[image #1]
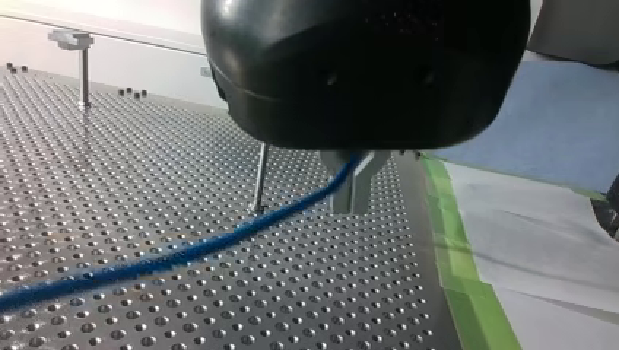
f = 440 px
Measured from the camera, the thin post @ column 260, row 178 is 47 centimeters away.
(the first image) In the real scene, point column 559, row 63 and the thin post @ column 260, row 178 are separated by 106 centimeters, point to point.
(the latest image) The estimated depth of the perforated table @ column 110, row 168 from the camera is 51 centimeters.
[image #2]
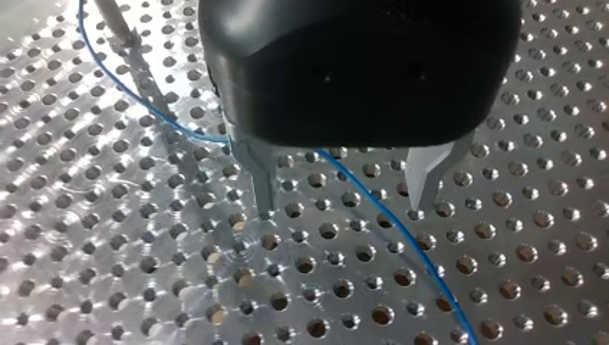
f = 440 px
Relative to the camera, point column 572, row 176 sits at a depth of 22 centimeters.
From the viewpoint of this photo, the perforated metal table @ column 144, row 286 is 20 centimeters away.
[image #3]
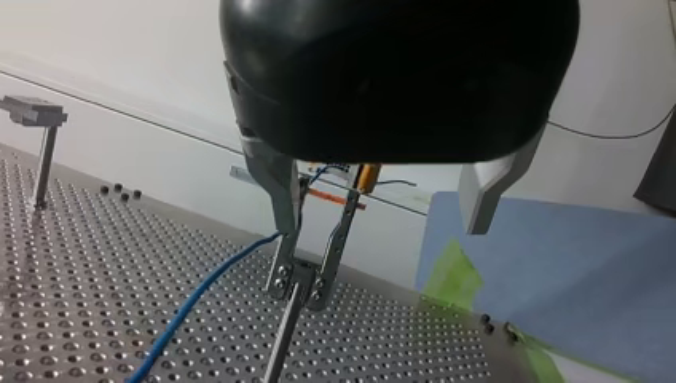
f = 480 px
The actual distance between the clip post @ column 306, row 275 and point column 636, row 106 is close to 118 centimeters.
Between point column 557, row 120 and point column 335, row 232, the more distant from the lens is point column 557, row 120.
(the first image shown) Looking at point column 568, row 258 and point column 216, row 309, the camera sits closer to point column 216, row 309.
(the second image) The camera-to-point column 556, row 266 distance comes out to 20 centimeters.
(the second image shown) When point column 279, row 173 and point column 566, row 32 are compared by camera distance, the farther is point column 566, row 32.
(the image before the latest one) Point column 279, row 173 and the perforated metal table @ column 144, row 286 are 8 centimeters apart.
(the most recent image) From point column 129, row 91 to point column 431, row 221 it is 95 centimeters.
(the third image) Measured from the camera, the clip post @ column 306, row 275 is 24 centimeters away.
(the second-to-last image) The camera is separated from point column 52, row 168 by 23 centimeters.
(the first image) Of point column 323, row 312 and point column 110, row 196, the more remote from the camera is point column 110, row 196.
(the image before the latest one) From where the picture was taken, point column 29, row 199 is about 23 centimeters away.
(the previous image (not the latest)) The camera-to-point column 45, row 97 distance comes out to 26 centimeters.
